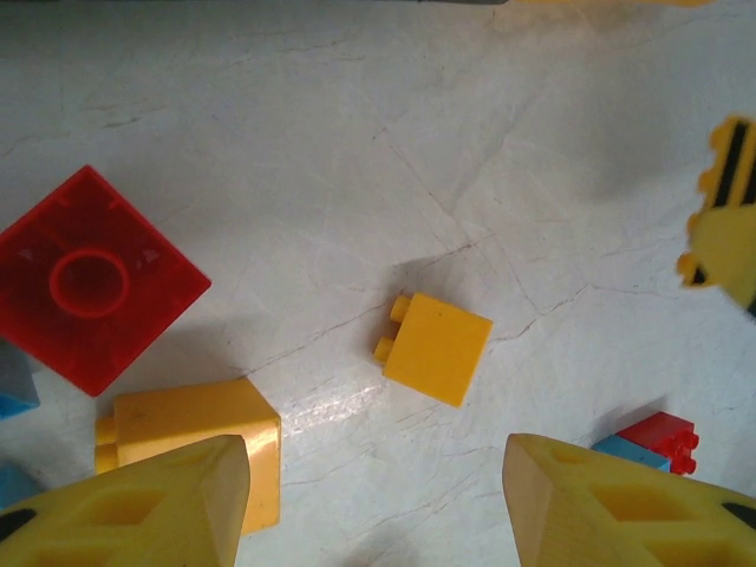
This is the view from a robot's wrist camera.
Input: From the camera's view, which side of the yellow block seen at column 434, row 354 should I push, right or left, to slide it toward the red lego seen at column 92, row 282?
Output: right
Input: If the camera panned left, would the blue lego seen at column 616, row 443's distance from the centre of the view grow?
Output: yes
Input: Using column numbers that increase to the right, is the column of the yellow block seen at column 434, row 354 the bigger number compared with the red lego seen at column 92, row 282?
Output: yes
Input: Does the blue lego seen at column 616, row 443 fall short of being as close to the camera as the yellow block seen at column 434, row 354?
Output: yes
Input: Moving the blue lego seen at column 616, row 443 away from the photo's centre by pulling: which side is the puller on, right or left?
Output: right
